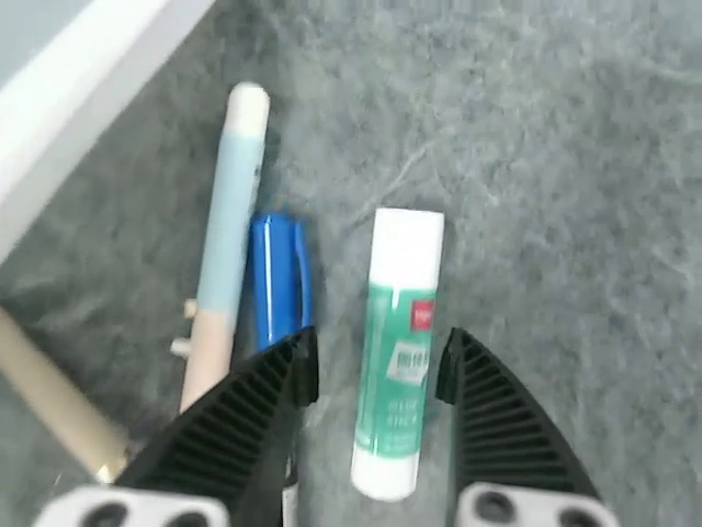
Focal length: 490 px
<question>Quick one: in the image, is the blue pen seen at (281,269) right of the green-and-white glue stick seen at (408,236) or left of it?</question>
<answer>left</answer>
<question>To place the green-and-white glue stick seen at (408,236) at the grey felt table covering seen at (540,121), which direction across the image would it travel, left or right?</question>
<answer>right</answer>
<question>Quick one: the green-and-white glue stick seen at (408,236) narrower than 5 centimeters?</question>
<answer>yes</answer>
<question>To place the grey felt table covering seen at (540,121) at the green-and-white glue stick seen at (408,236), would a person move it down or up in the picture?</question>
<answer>down</answer>
